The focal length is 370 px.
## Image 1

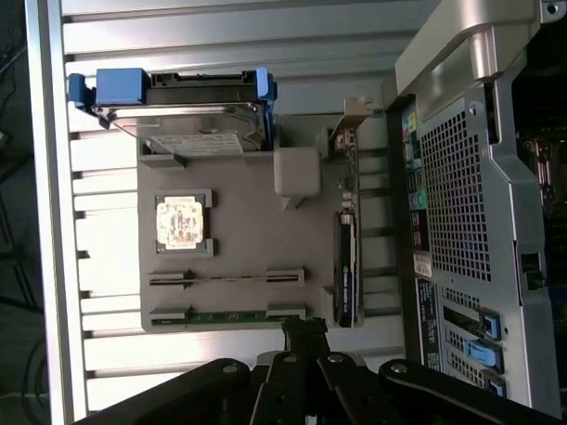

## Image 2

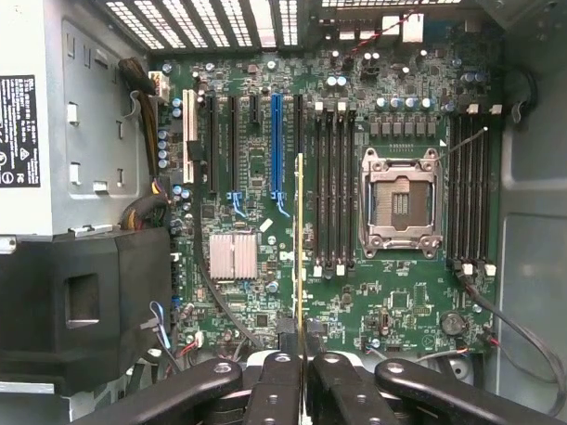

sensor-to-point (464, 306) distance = 346 millimeters
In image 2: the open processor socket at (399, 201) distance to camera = 342 millimeters
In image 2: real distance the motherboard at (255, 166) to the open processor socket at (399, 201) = 139 millimeters
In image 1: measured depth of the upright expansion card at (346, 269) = 283 millimeters
